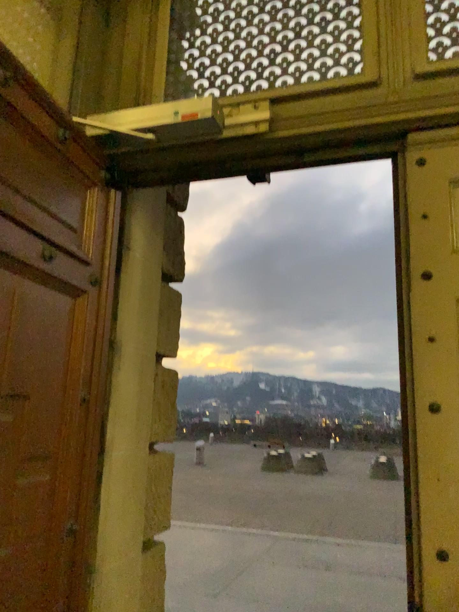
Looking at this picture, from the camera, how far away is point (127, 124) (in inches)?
91.0

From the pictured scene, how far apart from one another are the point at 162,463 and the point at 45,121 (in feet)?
6.50

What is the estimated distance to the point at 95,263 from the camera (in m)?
2.33

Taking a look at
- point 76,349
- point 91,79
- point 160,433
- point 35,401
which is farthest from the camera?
point 160,433

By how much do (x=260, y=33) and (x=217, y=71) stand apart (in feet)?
0.95

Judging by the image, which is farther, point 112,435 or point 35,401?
point 112,435

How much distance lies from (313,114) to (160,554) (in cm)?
254

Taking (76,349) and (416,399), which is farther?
(76,349)

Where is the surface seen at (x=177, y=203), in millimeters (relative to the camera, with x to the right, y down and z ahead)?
(-332, -618, 3268)

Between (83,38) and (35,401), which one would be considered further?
(83,38)

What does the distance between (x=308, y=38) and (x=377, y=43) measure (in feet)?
1.13

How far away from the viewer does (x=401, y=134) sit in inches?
86.1

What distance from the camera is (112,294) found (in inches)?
97.1

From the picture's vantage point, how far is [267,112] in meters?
2.36

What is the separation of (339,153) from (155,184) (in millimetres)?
983

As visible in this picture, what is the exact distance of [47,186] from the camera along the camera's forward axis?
6.40 feet

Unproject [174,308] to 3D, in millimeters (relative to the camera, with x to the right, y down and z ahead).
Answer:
(-349, 58, 3283)

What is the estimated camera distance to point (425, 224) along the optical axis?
210cm

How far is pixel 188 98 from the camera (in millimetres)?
2639

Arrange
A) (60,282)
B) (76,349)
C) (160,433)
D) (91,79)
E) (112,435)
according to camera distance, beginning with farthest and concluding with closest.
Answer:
1. (160,433)
2. (91,79)
3. (112,435)
4. (76,349)
5. (60,282)

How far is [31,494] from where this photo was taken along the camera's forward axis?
1.82 metres

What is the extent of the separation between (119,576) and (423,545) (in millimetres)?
1441

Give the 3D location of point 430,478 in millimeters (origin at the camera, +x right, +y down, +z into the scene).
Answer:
(744, 659, 1875)
